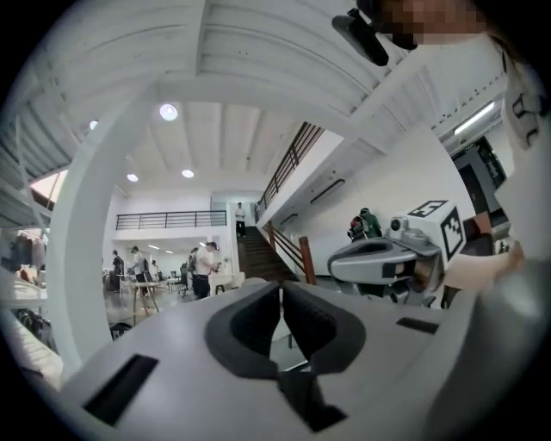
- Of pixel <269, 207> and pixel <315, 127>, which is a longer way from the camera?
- Pixel <269, 207>.
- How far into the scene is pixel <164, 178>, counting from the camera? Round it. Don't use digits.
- Five hundred twelve centimetres.
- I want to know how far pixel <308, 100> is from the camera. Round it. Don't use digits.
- One hundred twelve centimetres.
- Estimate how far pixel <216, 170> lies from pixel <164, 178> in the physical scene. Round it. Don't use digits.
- Two hundred seventy-seven centimetres.
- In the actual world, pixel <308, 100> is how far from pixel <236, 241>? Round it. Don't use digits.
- Two hundred thirty-six centimetres.
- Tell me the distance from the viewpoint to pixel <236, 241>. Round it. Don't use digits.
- Two hundred thirty centimetres.
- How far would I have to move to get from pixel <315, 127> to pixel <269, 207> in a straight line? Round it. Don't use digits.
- Two hundred eighty-six centimetres.
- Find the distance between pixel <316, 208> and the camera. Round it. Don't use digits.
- Four hundred eighteen centimetres.
